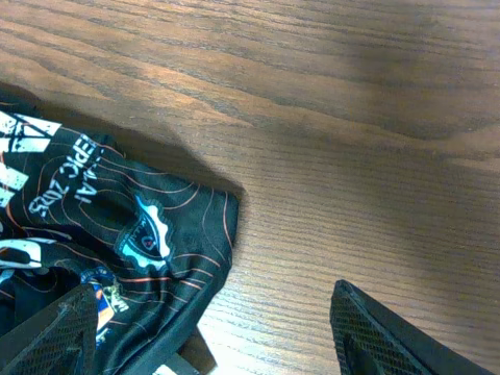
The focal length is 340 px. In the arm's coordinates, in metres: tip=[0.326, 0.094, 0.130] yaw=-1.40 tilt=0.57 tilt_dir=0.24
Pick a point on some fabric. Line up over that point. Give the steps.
Fabric: at (25, 215)
Where the gripper would land: (220, 270)
Error right in the picture ≈ -0.120 m
Error up in the picture ≈ 0.032 m
Picture right, in the arm's axes = (cos(yaw), sin(yaw)) = (cos(-1.40), sin(-1.40)) = (0.170, -0.985)
Picture up, in the arm's axes = (-sin(yaw), cos(yaw)) = (0.985, 0.170)
Move = error right × picture right + error up × picture up = -0.120 × (0.170, -0.985) + 0.032 × (0.985, 0.170) = (0.011, 0.124) m
Goal = tip + move = (0.326, 0.094) + (0.011, 0.124) = (0.337, 0.218) m
Length of the move = √(0.011² + 0.124²) = 0.124 m
Lined up before the move (within 0.02 m)? 0.124 ≥ 0.02, so no
